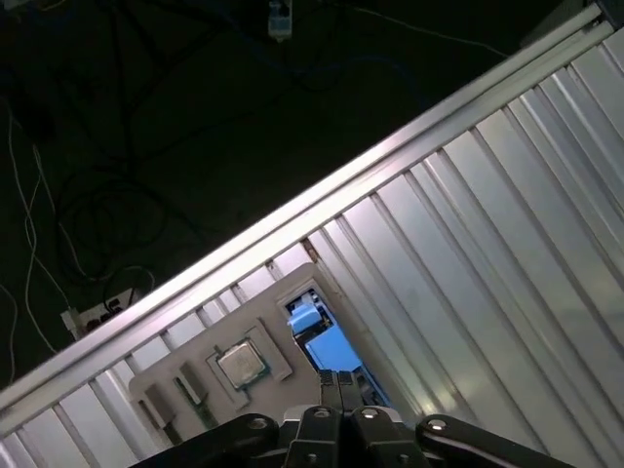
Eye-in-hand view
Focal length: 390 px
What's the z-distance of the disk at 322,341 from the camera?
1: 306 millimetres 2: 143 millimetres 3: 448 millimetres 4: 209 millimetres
4
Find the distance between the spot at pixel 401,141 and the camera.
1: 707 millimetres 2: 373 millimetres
2
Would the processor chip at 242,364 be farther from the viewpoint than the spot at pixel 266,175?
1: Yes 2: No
2
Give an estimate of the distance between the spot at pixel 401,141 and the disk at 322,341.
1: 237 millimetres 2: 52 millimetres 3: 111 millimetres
1
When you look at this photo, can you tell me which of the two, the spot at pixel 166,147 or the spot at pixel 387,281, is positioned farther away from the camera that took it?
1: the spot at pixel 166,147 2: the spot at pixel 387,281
1
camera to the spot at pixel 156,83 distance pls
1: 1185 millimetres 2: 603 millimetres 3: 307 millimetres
1
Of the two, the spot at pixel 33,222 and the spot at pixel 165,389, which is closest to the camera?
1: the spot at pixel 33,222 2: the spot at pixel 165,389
2
